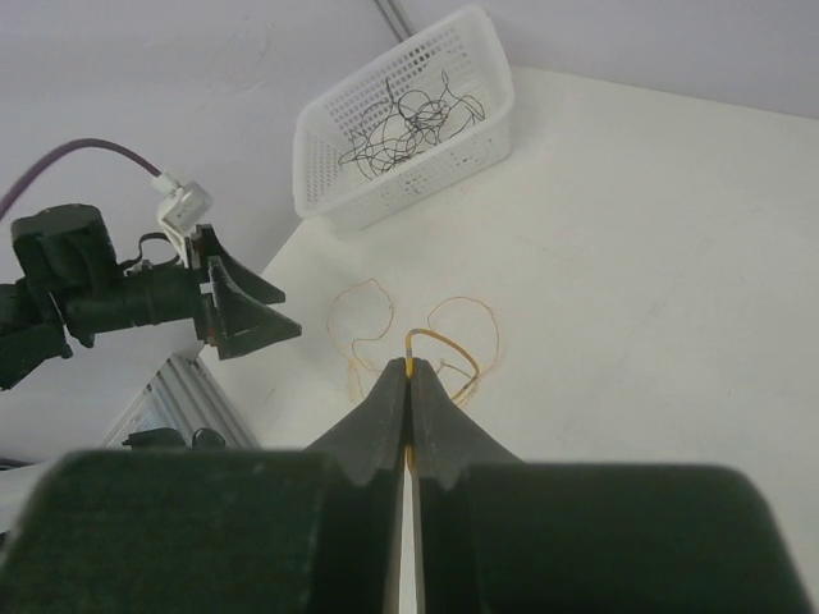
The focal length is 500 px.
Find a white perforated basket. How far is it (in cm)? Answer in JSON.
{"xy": [462, 47], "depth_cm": 80.4}
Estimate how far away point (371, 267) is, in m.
0.77
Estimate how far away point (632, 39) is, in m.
0.61
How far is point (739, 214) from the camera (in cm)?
53.8
